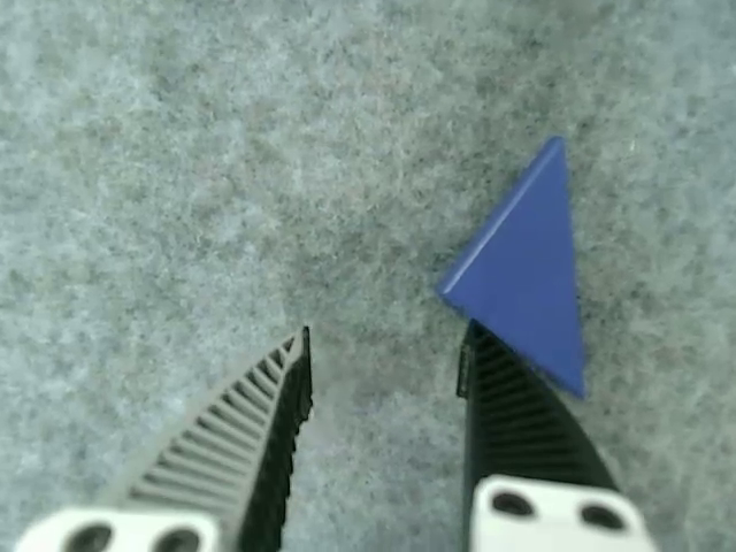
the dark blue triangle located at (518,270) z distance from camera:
13.0 cm
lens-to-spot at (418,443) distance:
14.3 cm
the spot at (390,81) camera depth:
13.1 cm
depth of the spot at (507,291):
13.1 cm
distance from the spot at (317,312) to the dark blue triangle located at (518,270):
5.2 cm
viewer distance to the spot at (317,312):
13.5 cm
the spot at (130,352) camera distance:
13.1 cm
